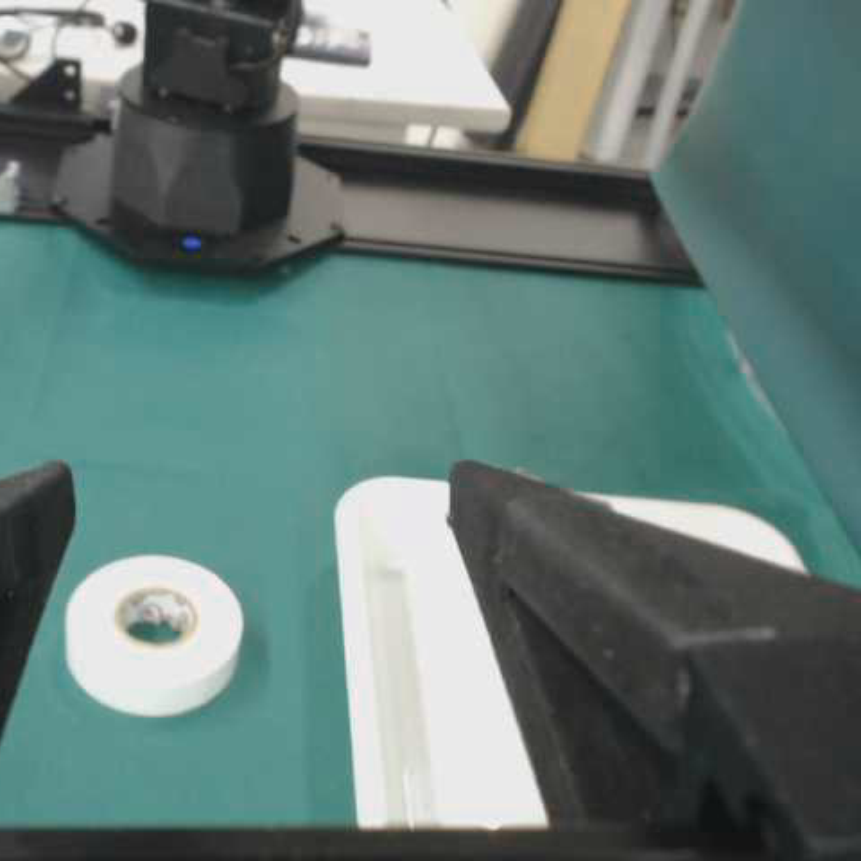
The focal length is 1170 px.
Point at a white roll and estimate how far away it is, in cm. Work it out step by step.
Pixel: (155, 673)
Endpoints: (65, 636), (243, 636)
Size in pixels = 243 - 65 = 178 px
Physical size ~ 7.3 cm
Distance = focal length * physical size / size in pixels = 1170 * 7.3 / 178 = 48.0 cm
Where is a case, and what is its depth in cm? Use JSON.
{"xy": [411, 718], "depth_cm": 48.4}
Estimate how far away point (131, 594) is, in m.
0.50
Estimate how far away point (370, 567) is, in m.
0.54
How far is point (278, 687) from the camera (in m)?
0.49
